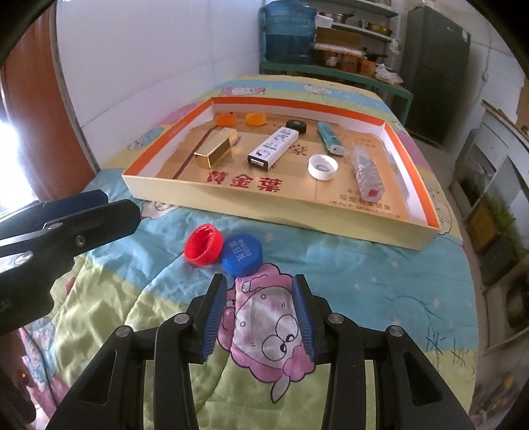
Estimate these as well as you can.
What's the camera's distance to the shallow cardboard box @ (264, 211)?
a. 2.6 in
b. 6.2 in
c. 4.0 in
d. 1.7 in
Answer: b. 6.2 in
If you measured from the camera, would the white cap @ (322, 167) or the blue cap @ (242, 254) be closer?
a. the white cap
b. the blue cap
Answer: b. the blue cap
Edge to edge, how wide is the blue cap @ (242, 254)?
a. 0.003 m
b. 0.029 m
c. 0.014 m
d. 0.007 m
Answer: b. 0.029 m
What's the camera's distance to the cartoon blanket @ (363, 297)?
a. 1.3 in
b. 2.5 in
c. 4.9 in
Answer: c. 4.9 in
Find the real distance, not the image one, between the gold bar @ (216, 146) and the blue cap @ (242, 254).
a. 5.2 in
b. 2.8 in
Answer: a. 5.2 in
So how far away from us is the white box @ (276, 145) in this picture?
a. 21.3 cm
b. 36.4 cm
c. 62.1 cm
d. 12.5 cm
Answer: a. 21.3 cm
